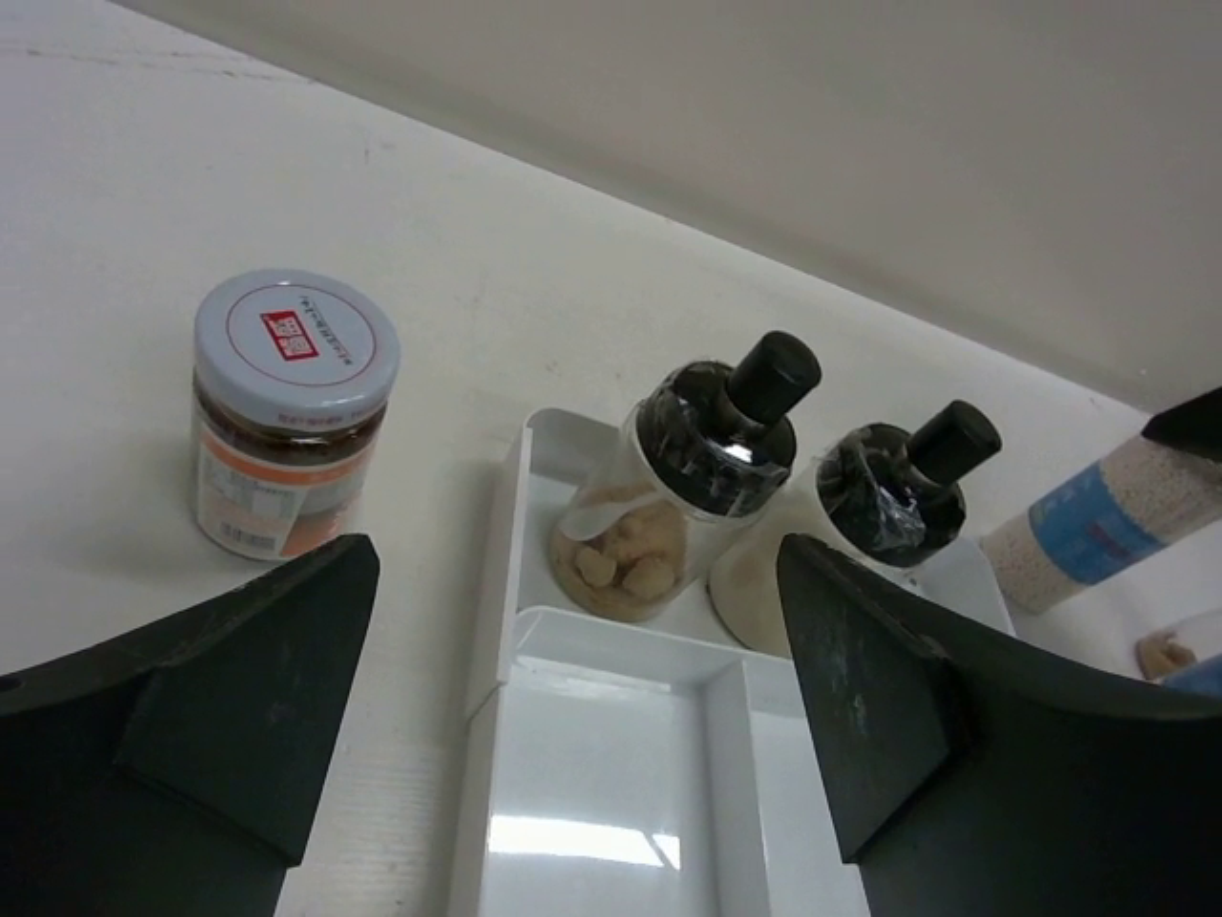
The black-topped jar at (707, 449) is approximately 5.9 cm in width.
The black-topped jar at (707, 449) and the white divided tray at (642, 778) are 13.3 cm apart.
